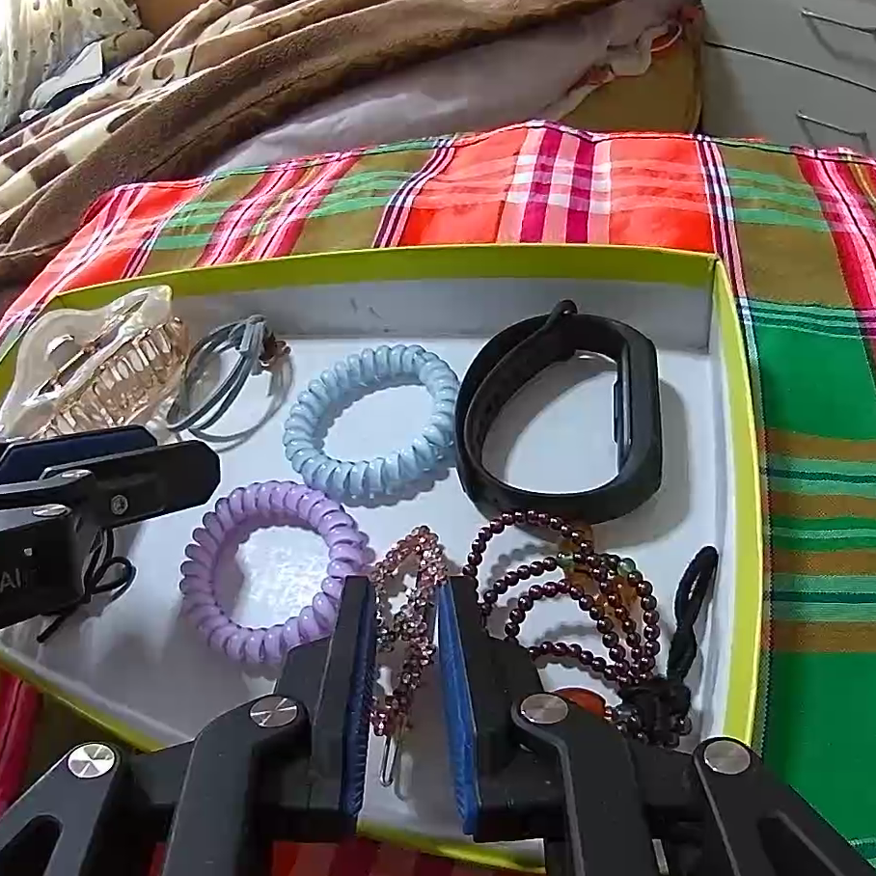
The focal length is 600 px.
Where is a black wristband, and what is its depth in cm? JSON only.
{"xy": [532, 345], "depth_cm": 16.2}
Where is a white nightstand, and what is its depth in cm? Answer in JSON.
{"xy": [827, 45], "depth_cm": 43.8}
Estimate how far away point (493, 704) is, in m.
0.079
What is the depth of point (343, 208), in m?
0.252
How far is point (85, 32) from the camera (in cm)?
173.6
